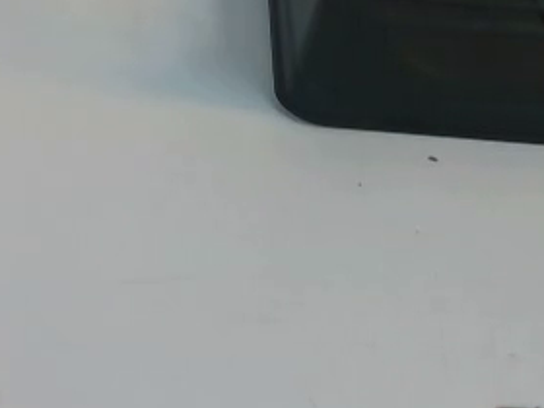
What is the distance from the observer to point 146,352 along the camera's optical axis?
31.2cm

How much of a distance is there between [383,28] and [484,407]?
0.395 feet

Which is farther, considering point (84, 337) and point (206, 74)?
point (206, 74)

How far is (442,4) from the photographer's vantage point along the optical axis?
0.386 m

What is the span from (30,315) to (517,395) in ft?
0.426

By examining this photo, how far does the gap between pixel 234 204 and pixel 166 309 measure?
4.8 cm

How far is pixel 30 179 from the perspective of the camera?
35.8 centimetres

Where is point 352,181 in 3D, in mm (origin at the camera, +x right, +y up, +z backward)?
(25, 7, -371)

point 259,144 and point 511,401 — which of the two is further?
point 259,144

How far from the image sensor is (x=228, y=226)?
0.350 meters

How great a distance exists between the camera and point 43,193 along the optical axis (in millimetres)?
354

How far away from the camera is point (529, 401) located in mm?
310

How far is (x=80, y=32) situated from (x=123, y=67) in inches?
1.02

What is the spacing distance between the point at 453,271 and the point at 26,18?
18.2 cm

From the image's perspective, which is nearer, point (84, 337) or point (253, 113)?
point (84, 337)

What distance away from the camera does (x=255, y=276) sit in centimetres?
33.6

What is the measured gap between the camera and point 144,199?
0.356 metres

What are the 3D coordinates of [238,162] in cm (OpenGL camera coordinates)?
(-1.1, 1.3, -37.3)

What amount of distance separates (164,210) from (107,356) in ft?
0.195

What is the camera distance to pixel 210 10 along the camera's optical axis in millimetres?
436

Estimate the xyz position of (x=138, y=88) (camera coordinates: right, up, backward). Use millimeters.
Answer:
(-45, 39, -397)
